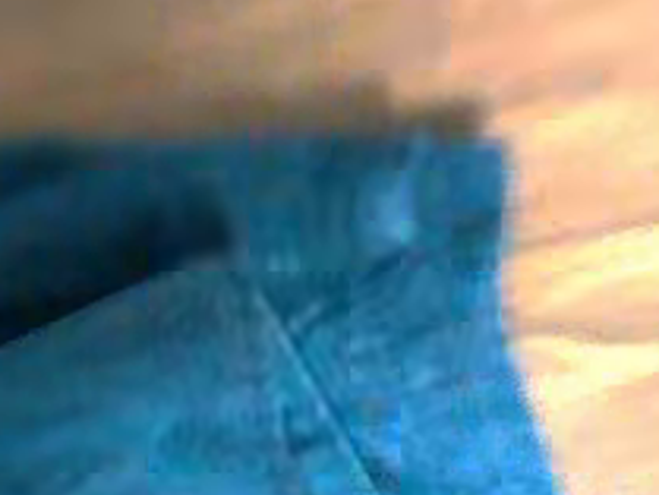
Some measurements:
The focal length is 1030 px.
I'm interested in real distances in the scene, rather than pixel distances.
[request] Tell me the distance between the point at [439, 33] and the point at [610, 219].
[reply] Just about 4.6 centimeters.
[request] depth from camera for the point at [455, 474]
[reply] It's about 18.9 centimeters away.
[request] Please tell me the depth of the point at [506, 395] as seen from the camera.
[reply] About 19.2 centimeters.
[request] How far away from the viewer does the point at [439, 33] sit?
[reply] 19.1 centimeters from the camera.
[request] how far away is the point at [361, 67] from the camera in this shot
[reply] Looks like 18.8 centimeters.
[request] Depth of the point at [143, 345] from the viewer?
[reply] 17.7 centimeters or so.
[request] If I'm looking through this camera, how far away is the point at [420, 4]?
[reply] Close to 19.1 centimeters.
